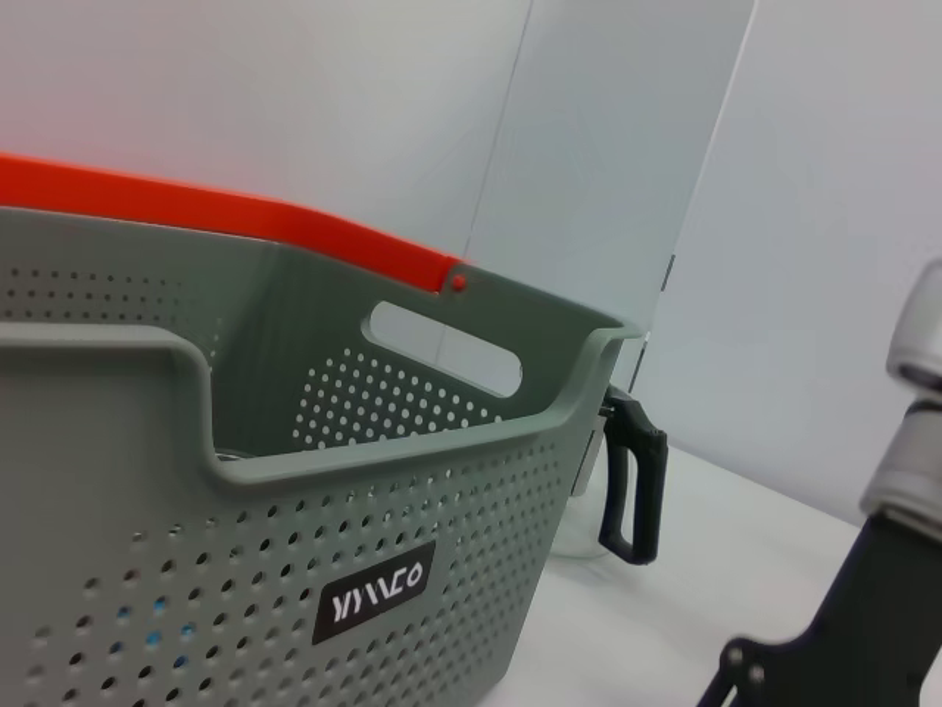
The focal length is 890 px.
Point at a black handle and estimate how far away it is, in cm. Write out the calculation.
Pixel: (629, 430)
Endpoints: (630, 563), (637, 402)
Apparent span = √((637 - 630)² + (563 - 402)²) = 161 px
Physical span ≈ 10.9 cm
Distance from the camera = focal length × physical span / apparent span = 890 × 10.9 / 161 = 60.3 cm
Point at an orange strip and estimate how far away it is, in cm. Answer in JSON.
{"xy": [40, 184], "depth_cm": 42.5}
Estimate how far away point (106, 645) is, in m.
0.221
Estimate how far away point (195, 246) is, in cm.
49.8
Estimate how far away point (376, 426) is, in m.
0.526
